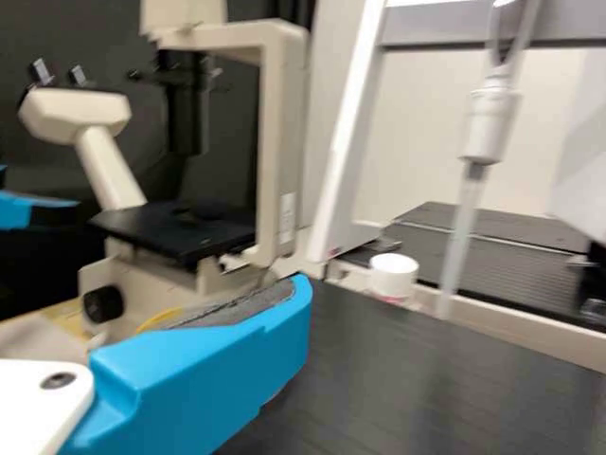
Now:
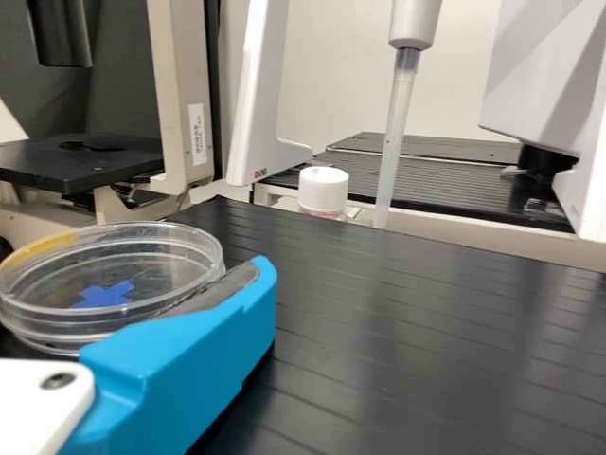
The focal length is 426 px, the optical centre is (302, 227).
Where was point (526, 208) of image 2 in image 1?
[590, 311]
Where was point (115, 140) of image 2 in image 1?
[212, 209]
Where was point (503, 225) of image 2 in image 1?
[564, 324]
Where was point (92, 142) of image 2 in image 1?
[196, 210]
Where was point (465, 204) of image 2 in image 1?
[527, 299]
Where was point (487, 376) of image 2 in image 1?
out of view
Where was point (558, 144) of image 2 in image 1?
out of view
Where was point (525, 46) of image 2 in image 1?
[594, 150]
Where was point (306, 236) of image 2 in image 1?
[377, 322]
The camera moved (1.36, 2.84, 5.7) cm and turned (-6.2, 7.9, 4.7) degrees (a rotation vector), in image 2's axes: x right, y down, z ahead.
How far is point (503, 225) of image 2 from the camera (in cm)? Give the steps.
Same point in image 1: (564, 324)
Lens distortion: small
Without the rotation = (564, 324) rotated by (6.2, -7.9, -4.7) degrees = (490, 254)
Disparity in y = 254 - 225 = 29 px
Pixels from centre = 254 - 227 = 27 px
Depth = (focal length * move down - pixels from centre * move ahead) / disparity = (426 * 2.84 - 27 * 5.7) / 29 = (1209.84 - 153.9) / 29 = 1055.94 / 29 = 36.4 cm
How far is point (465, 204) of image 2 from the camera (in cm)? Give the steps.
Same point in image 1: (527, 299)
Lens distortion: small
Without the rotation = (527, 299) rotated by (6.2, -7.9, -4.7) degrees = (458, 234)
Disparity in y = 234 - 204 = 30 px
Pixels from centre = 234 - 227 = 7 px
Depth = (focal length * move down - pixels from centre * move ahead) / disparity = (426 * 2.84 - 7 * 5.7) / 30 = (1209.84 - 39.9) / 30 = 1169.94 / 30 = 39.0 cm
